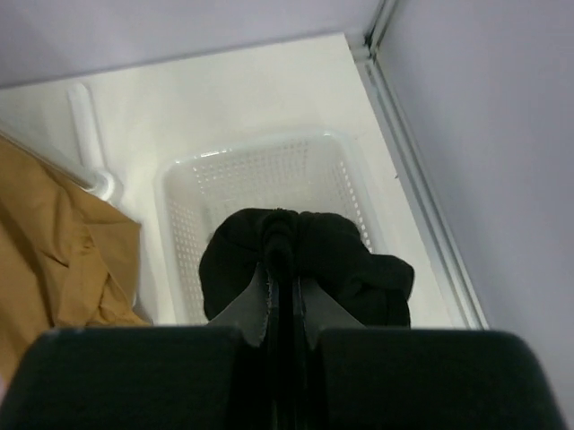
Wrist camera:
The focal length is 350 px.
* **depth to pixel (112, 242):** 47.7 cm
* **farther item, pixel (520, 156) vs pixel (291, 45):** pixel (291, 45)
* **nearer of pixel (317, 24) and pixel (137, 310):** pixel (137, 310)
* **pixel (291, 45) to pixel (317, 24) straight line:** 5.9 cm
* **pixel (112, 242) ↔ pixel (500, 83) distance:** 55.1 cm
